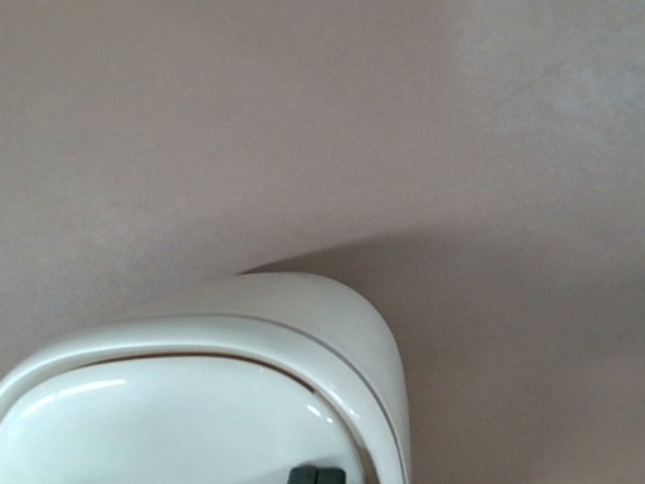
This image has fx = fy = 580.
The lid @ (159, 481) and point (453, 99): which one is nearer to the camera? The lid @ (159, 481)
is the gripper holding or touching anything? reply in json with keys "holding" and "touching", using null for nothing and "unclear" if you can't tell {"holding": null, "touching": "unclear"}
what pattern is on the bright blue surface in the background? the background surface isn't bright blue, it's a plain brownish grey with no real pattern.
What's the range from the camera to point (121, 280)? 30.3 cm
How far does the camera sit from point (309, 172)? 28.0 cm
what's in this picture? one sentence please a glossy white rounded object with a smooth lid-like top sits against a plain brownish-grey surface, with small black tips showing at the bottom edge.
